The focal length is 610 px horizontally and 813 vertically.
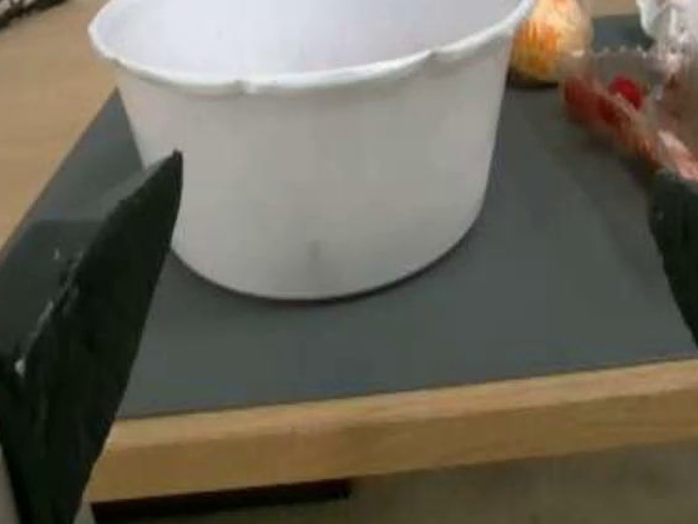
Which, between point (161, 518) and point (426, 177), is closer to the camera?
point (426, 177)

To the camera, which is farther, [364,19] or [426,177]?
[364,19]

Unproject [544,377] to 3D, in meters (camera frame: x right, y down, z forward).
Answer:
(0.083, 0.036, 0.257)

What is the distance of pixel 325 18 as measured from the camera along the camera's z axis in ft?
1.371

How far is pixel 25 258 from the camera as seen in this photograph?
0.093 meters

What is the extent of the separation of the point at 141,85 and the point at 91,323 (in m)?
0.183

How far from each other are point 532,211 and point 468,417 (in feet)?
0.406

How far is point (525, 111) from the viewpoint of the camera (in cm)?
43.0

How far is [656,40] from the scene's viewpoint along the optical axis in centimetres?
48.6

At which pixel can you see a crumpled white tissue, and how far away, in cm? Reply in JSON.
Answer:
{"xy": [697, 18], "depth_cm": 46.2}

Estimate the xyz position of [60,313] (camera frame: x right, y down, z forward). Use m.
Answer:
(-0.040, 0.005, 0.086)

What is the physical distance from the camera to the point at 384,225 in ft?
0.925

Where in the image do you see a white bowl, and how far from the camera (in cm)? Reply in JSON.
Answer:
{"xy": [315, 116], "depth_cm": 24.3}

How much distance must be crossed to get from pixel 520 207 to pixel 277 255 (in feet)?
0.476

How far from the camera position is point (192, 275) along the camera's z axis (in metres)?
0.324

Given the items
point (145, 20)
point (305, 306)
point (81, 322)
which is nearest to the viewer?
point (81, 322)

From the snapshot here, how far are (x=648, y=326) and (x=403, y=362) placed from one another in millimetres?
112

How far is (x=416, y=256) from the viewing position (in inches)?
11.83

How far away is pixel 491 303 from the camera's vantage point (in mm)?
288
